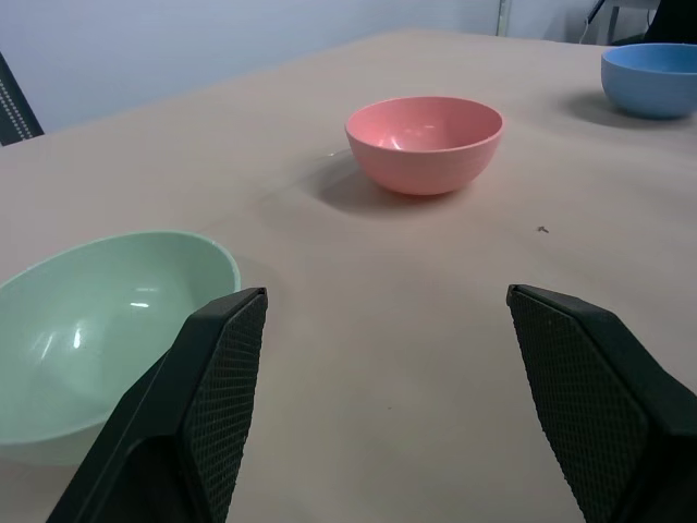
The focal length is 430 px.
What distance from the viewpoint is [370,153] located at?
324 millimetres

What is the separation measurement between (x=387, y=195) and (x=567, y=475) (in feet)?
0.980

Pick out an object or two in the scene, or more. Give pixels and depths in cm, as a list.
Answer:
- green bowl (105, 327): 24.8 cm

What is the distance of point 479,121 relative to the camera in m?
0.367

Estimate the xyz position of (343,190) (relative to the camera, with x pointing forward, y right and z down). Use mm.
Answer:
(374, -4, -64)

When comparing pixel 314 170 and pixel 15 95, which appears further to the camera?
pixel 15 95

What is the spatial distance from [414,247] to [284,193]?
0.140m

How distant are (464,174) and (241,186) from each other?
20.0 centimetres

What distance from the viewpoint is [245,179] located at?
40.8 centimetres

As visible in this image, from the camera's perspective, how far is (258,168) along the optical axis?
0.425m

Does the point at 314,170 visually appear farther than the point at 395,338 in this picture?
Yes

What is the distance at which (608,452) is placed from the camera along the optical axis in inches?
2.54

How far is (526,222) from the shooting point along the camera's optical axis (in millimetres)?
316

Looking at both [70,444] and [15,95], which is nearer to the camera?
[70,444]

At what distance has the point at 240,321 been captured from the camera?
3.23 inches

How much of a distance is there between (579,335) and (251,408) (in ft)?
0.207

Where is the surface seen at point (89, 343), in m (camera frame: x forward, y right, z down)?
(0.239, -0.145, 0.045)

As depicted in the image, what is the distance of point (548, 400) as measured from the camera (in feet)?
0.273
